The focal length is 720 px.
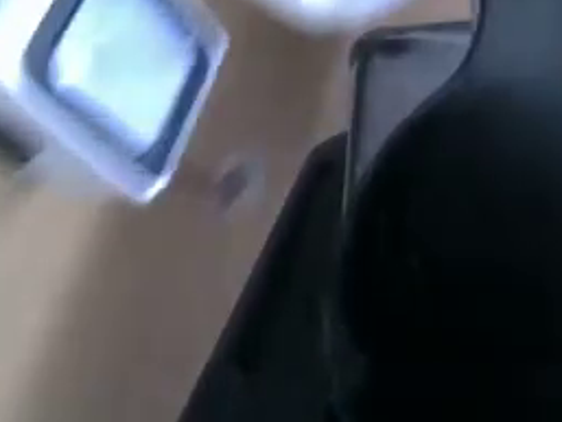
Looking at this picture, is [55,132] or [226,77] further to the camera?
[226,77]

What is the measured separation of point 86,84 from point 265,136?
0.819 ft

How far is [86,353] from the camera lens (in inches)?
16.79

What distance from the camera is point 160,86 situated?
355mm

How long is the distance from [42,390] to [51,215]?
0.306 feet

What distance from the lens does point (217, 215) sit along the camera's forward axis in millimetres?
523

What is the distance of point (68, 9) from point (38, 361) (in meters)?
0.19

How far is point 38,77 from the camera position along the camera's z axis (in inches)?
11.87

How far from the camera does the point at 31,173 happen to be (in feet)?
1.22

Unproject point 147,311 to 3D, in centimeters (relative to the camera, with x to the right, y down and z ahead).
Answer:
(-8.0, 6.2, 47.0)

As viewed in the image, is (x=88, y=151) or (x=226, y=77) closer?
(x=88, y=151)

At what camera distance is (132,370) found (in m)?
0.47

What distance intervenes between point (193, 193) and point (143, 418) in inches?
5.84

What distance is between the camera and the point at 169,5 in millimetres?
352

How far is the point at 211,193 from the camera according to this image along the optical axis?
0.51 m

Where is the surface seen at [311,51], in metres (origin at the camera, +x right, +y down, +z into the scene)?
(0.027, -0.134, 0.601)

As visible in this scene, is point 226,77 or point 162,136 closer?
point 162,136

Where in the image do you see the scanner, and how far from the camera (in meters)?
(57, 44), 0.302 meters
